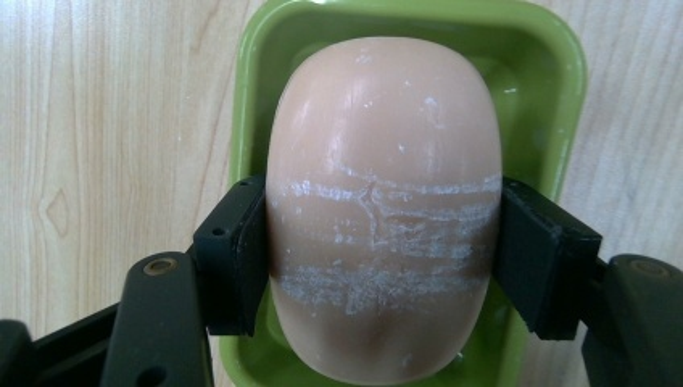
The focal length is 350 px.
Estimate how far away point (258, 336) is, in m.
0.123
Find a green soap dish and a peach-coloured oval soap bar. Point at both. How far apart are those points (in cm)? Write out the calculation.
Green soap dish: at (546, 87), depth ~ 9.1 cm
Peach-coloured oval soap bar: at (384, 210), depth ~ 6.8 cm
Gap across the image ~ 5.5 cm
Depth gap = 9.1 - 6.8 = 2.3 cm
Distance = sqrt(gap across the image**2 + depth gap**2) = sqrt(5.5**2 + 2.3**2) = 6.0 cm
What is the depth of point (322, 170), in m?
0.069
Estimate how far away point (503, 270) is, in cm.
8.2
